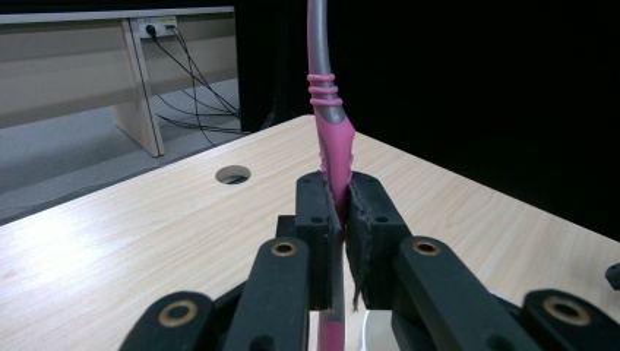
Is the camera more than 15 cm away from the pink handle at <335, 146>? No
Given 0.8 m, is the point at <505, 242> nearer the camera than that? Yes
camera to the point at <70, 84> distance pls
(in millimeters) About 1266 mm
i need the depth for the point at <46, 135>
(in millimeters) About 1797 mm
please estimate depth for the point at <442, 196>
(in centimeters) About 44.4 cm
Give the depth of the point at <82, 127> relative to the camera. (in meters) About 1.907 m
